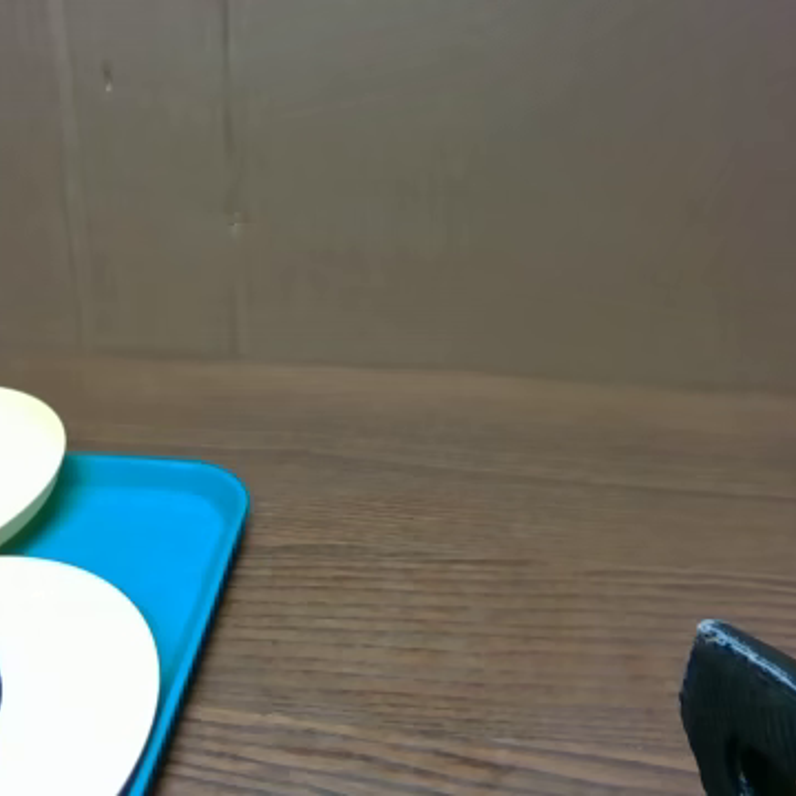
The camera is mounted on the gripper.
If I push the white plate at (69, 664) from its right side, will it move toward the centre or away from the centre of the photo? Away from the centre.
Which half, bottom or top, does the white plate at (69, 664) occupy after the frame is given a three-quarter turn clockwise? Bottom.
